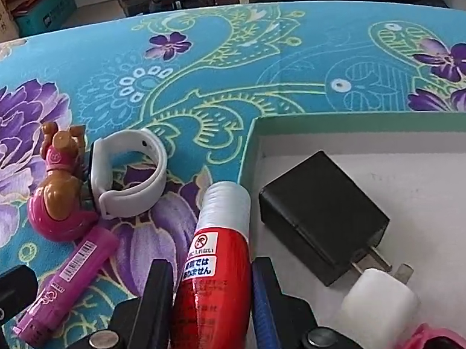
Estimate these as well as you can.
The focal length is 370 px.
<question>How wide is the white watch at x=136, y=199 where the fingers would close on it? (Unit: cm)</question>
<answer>4 centimeters.</answer>
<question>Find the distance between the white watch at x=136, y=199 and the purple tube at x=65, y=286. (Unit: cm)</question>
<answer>6 centimeters.</answer>
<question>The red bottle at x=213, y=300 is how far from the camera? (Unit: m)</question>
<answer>0.10 meters.</answer>
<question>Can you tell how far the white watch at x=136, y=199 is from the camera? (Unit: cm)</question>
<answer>20 centimeters.</answer>
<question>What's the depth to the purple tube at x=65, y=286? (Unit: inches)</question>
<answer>7 inches.</answer>
